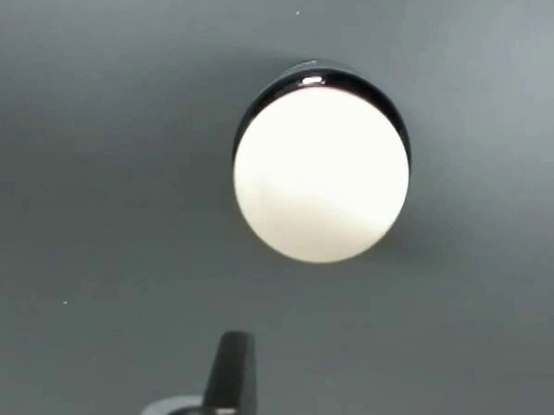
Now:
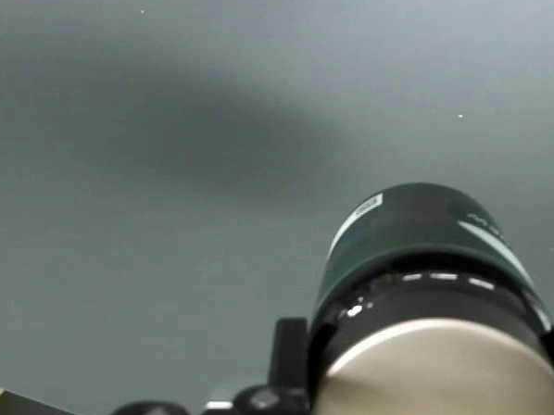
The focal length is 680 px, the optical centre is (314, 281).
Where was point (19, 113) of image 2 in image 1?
[137, 130]
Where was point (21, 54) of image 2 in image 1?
[150, 60]
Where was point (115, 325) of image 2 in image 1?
hidden
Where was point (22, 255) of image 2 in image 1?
[115, 300]
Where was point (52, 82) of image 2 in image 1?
[180, 95]
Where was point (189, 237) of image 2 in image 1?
[315, 292]
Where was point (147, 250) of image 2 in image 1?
[263, 304]
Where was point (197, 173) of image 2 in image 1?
hidden
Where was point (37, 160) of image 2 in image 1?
[149, 187]
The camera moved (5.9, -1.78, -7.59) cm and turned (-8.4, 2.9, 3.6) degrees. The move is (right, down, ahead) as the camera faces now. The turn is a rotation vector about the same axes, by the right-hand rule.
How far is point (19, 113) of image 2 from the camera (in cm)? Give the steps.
In image 1: (137, 130)
Lens distortion: small
With the camera's turn undone = (137, 130) rotated by (8.4, -2.9, -3.6) degrees = (78, 31)
Disparity in y = 31 - 113 = -82 px
Pixels from centre = 31 - 281 = -250 px
Depth = (focal length * move down - pixels from centre * move ahead) / disparity = (680 * (-1.78) - (-250) * (-7.59)) / (-82) = (-1210.4 - 1897.5) / (-82) = -3107.9 / (-82) = 37.9 cm
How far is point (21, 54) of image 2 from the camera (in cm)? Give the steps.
In image 1: (150, 60)
Lens distortion: small
With the camera's turn undone = (150, 60) rotated by (8.4, -2.9, -3.6) degrees = (84, -48)
Disparity in y = -48 - 54 = -102 px
Pixels from centre = -48 - 281 = -329 px
Depth = (focal length * move down - pixels from centre * move ahead) / disparity = (680 * (-1.78) - (-329) * (-7.59)) / (-102) = (-1210.4 - 2497.11) / (-102) = -3707.51 / (-102) = 36.3 cm
